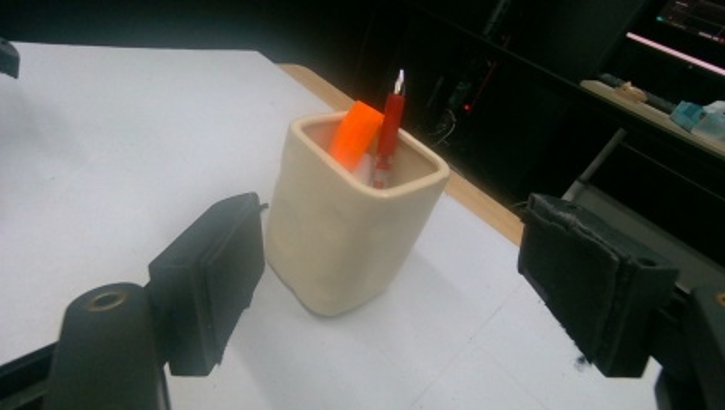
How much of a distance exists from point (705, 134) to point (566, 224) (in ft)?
3.866

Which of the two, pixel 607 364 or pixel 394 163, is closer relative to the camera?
pixel 607 364

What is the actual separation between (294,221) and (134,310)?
16.1 cm

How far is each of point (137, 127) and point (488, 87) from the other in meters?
1.755

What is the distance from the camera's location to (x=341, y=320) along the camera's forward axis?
0.247 m

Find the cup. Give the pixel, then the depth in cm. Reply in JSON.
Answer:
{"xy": [356, 231], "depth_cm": 19.3}

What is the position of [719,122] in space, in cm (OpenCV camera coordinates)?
(87.7, -20.3, 90.8)

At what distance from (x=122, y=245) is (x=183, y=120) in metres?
0.178

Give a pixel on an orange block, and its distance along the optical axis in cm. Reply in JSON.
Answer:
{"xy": [356, 132], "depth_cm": 22.9}

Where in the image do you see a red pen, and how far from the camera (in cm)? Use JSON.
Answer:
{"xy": [389, 128], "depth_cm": 24.0}

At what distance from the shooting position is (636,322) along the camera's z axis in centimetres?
6.8

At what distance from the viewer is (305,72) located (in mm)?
638

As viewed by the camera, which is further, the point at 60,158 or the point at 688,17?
the point at 688,17

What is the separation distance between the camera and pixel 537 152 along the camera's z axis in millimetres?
1540

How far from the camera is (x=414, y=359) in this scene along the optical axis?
0.792ft

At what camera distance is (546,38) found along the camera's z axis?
1557 millimetres

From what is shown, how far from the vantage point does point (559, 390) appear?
10.16 inches

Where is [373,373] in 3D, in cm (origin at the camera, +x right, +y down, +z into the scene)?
(0.7, 10.2, 22.5)

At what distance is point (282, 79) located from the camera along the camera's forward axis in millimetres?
539

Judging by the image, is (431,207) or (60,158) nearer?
(431,207)
